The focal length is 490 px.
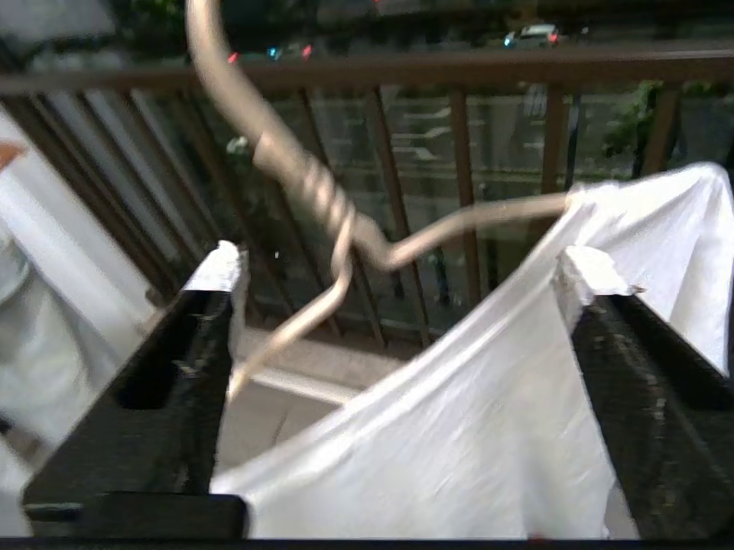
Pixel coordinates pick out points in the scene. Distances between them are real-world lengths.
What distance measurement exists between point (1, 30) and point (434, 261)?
1.016 metres

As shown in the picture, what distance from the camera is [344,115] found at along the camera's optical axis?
81.4cm

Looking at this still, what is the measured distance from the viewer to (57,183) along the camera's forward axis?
4.231ft

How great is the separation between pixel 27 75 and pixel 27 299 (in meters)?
0.549

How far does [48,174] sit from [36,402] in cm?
66.7

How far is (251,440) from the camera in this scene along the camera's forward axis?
1.602 m

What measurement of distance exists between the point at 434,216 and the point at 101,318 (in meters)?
1.132

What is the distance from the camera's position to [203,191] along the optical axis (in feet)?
3.727

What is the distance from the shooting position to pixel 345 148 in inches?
34.20

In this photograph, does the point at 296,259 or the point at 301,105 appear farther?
the point at 296,259

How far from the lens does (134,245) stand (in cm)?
146.9

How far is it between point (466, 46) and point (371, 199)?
1.164 feet

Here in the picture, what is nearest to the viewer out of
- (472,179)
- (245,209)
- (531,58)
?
(531,58)

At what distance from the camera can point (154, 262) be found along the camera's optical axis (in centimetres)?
152.6

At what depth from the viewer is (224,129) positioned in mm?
952

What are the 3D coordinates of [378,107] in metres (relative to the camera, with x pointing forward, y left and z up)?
(0.766, -0.016, 0.260)

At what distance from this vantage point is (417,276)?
1.079 m

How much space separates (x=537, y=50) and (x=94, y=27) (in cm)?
80.3

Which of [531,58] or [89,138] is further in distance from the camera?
[89,138]

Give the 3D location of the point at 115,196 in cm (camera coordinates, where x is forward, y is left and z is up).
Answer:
(130.9, 67.3, 21.0)

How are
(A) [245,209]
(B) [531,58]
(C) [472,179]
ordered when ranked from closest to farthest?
1. (B) [531,58]
2. (C) [472,179]
3. (A) [245,209]

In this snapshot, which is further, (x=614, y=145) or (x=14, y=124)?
(x=14, y=124)

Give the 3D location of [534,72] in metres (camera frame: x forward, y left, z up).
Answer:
(0.590, -0.199, 0.242)
